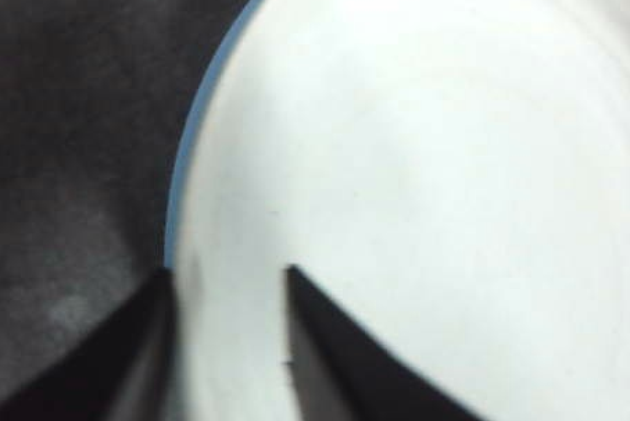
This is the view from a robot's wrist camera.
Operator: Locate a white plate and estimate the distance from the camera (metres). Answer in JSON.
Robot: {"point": [429, 149], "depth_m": 0.185}
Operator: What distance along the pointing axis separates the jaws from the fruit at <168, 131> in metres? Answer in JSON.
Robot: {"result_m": null}
